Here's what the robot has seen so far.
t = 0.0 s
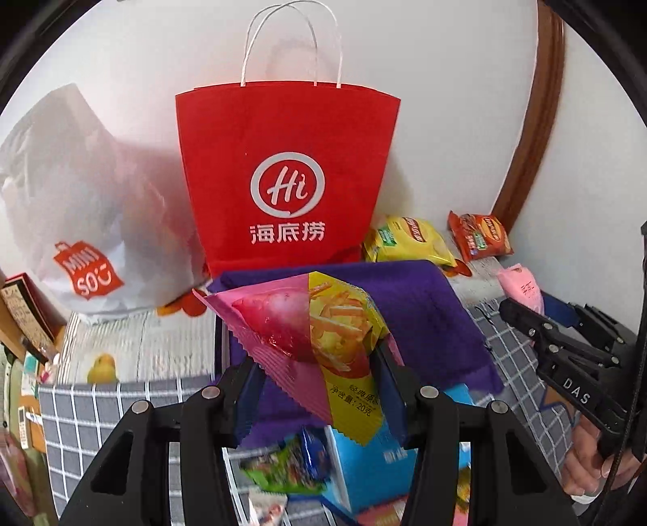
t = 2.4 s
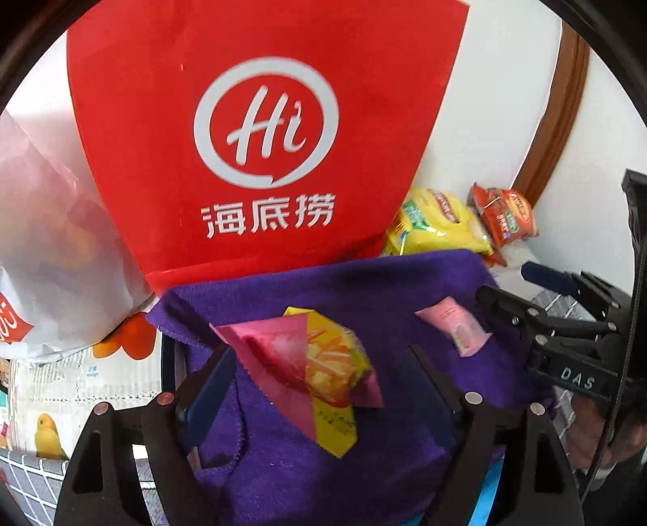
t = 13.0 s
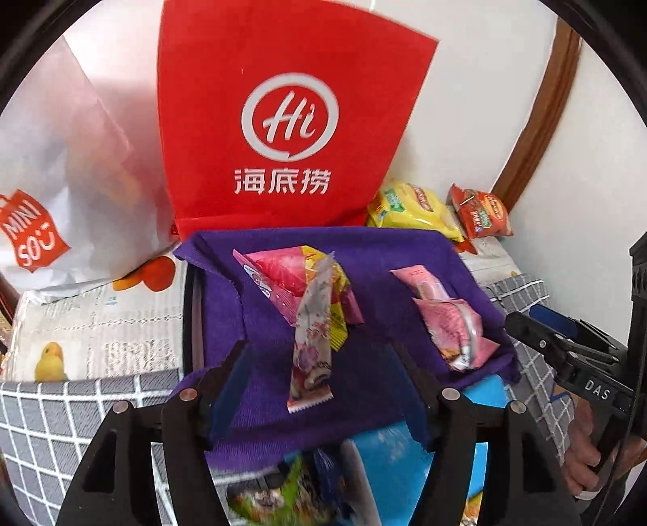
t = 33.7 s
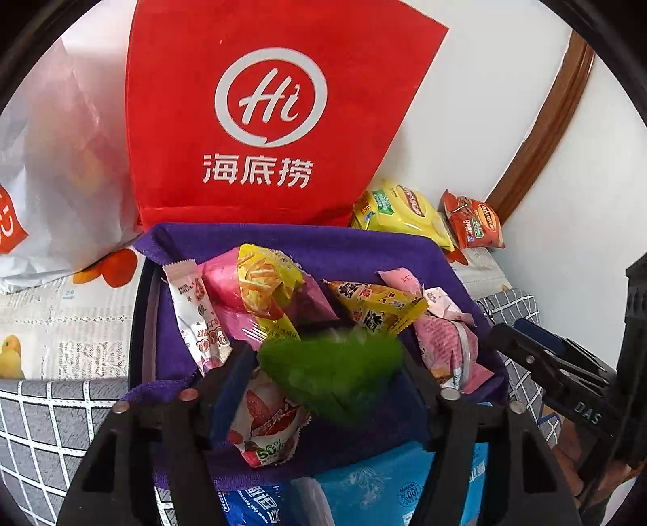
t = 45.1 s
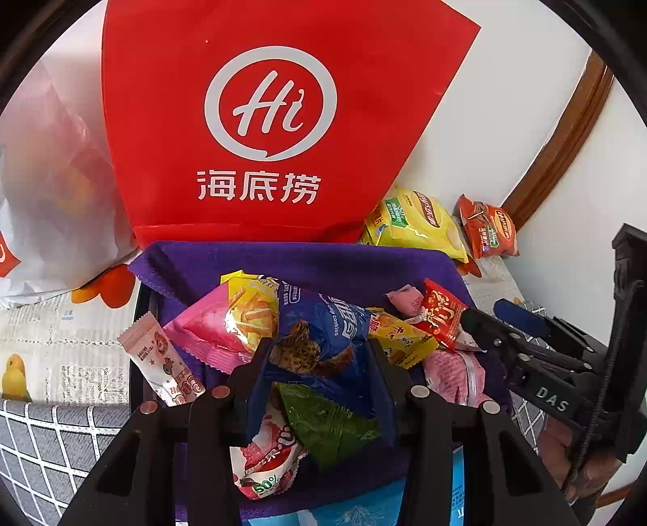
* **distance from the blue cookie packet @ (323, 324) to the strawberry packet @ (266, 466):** 9.3 centimeters
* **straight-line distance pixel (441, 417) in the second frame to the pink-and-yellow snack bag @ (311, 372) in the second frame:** 7.1 centimeters
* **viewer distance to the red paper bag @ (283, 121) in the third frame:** 17.7 centimeters
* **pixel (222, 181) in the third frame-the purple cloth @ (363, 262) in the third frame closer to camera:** Pixel (222, 181) in the third frame
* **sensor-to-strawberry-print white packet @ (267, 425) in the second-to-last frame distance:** 11.9 centimeters
